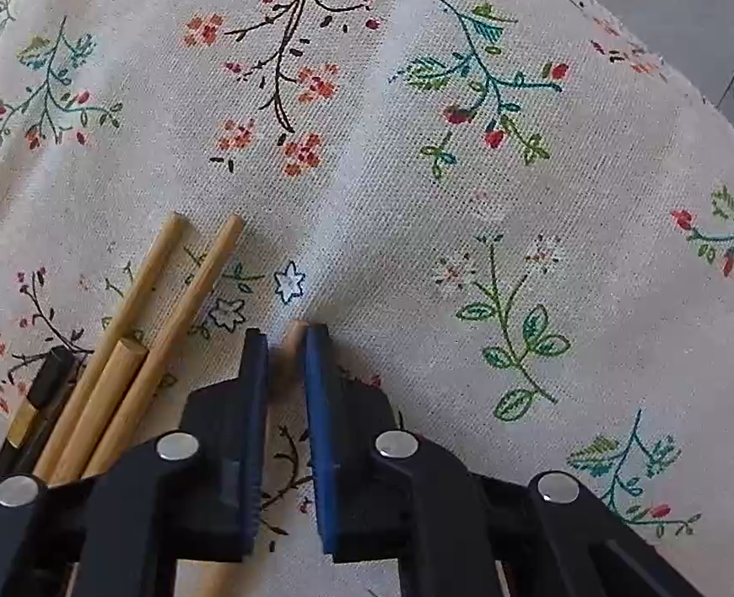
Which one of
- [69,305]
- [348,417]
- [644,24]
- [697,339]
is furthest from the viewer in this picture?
[644,24]

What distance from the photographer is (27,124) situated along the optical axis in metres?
0.130

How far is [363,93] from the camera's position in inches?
4.60

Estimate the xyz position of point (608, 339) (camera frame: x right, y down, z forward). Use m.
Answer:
(0.058, 0.012, 0.116)

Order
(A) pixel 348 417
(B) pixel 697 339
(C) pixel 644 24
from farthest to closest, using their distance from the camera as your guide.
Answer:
(C) pixel 644 24 → (B) pixel 697 339 → (A) pixel 348 417

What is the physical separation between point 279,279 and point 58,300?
0.226ft

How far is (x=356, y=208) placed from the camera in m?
0.120

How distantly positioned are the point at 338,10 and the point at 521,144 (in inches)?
2.22

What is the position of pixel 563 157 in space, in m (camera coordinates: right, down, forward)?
(0.047, -0.031, 0.113)

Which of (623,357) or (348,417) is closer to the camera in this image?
(348,417)

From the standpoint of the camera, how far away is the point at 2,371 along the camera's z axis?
13.7 cm

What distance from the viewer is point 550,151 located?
0.370ft

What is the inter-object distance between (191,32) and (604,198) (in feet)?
0.376

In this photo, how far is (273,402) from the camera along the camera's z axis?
128mm

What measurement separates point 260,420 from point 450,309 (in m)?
0.052

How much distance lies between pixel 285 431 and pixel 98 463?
0.055m

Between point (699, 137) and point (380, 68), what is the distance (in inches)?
3.36

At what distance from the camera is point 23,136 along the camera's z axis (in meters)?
0.130

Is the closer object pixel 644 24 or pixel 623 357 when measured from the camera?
pixel 623 357

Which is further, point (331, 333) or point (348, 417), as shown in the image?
point (331, 333)

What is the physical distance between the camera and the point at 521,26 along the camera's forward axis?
11.0 centimetres

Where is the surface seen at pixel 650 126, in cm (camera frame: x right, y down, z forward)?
(7.2, -3.9, 11.0)

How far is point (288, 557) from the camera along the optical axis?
131 mm
